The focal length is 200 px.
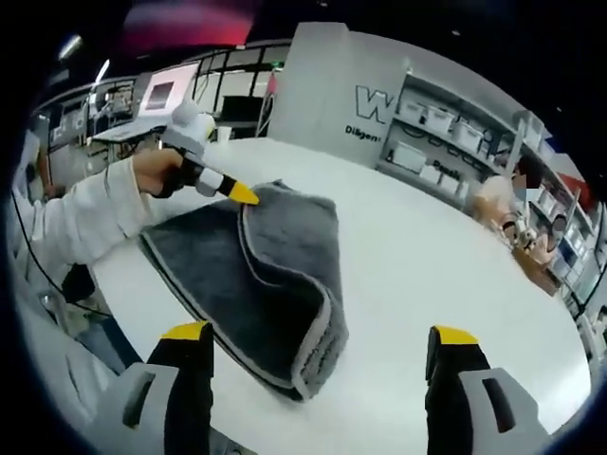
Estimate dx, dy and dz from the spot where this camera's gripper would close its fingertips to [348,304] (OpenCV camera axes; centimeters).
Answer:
(3.3, 3.2, 11.2)

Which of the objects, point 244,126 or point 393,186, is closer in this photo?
point 393,186

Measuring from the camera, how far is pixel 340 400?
137 mm

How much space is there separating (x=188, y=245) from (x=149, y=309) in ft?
0.36

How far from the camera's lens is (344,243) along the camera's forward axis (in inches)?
14.08

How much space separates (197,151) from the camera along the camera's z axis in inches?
9.50

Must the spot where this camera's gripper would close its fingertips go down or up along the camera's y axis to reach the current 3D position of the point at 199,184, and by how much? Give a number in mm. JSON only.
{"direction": "up", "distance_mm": 127}

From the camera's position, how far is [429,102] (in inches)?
81.98

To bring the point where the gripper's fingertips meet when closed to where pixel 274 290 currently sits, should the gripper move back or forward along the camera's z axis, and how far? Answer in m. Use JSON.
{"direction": "forward", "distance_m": 0.073}

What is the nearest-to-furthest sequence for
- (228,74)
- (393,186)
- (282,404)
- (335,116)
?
(282,404) < (393,186) < (335,116) < (228,74)

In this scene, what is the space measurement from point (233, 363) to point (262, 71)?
4568mm

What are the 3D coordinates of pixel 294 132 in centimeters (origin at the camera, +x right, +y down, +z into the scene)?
(-30.5, -166.4, 292.6)

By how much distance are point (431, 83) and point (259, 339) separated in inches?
108.22

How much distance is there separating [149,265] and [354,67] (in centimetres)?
338.9

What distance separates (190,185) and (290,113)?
10.361 feet

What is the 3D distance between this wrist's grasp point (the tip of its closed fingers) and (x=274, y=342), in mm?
74

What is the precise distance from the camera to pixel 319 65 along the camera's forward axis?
230.9 cm

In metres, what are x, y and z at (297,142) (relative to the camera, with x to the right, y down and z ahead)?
(-0.260, -1.504, 3.004)

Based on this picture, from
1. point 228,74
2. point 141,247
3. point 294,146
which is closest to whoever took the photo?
point 141,247

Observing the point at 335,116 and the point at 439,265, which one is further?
the point at 335,116

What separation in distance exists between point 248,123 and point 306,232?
3007 mm

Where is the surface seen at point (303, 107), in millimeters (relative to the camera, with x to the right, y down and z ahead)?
(-164, -2016, 2703)

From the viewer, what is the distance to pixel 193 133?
0.22 m

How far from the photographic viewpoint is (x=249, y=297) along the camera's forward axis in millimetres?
201

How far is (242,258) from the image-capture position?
0.810 ft

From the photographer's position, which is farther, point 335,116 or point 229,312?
point 335,116

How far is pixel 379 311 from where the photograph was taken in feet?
0.79
